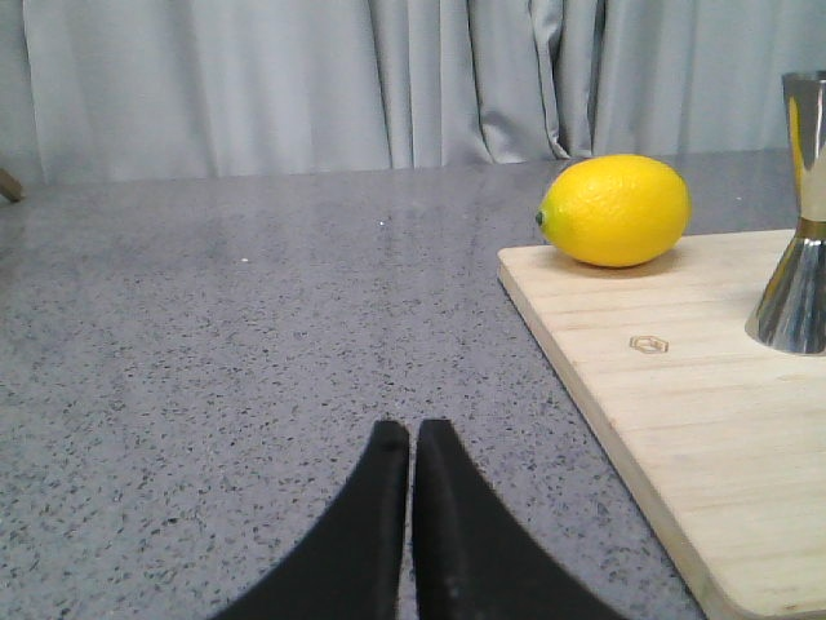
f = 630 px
Operator: distance left right from fingers to the steel jigger in cm?
Robot: Right: 16.7 centimeters
Operator: Along the approach axis, how far is the lemon ahead of the jaws in cm?
Robot: 23.9 centimeters
Operator: How far must I push the gripper forward so the fingertips line up with the steel jigger in cm?
Robot: 16.0 centimeters
Operator: The gripper must shift which way to line up with the lemon, left or right?
Robot: Right
